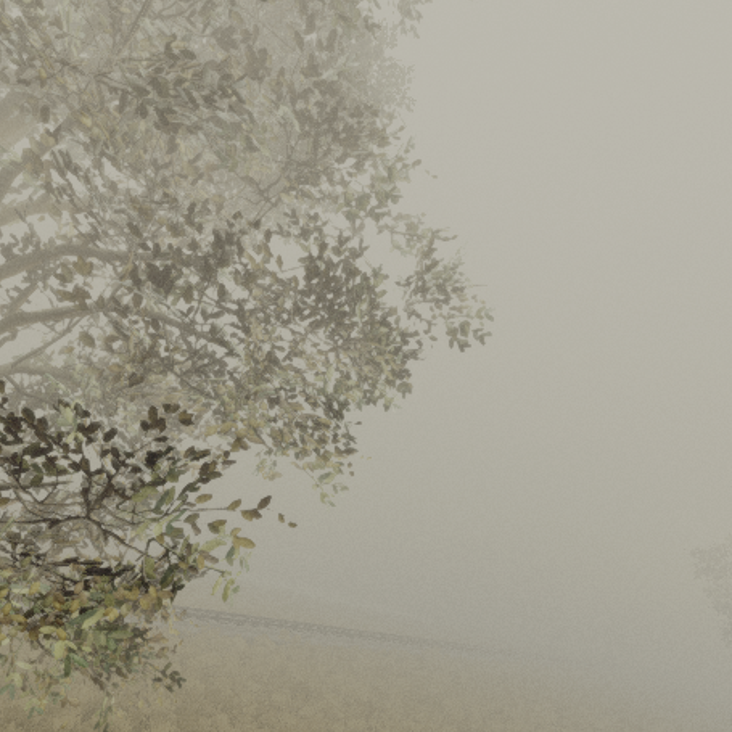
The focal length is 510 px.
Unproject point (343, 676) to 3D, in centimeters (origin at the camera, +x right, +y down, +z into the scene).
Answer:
(-98, 1401, 2371)

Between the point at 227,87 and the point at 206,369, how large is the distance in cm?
450

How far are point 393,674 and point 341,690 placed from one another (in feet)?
21.2

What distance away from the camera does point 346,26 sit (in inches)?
258

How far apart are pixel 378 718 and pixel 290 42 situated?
20.8m

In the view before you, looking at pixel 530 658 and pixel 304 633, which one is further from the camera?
pixel 530 658

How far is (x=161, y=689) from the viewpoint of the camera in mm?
15330

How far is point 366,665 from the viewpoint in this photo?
86.2 ft

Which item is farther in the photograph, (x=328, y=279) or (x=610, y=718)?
(x=610, y=718)

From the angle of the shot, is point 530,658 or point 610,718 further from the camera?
point 530,658

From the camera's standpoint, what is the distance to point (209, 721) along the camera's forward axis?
553 inches

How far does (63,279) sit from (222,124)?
284cm

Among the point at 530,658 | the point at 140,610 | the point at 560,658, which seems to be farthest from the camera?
the point at 560,658

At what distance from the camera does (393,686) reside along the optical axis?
23281 millimetres

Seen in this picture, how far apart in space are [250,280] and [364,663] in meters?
26.4

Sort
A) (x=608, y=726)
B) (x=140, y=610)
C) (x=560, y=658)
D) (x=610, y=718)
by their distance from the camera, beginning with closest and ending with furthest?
1. (x=140, y=610)
2. (x=608, y=726)
3. (x=610, y=718)
4. (x=560, y=658)

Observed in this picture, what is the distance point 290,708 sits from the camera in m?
16.8

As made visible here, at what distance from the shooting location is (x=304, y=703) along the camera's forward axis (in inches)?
692
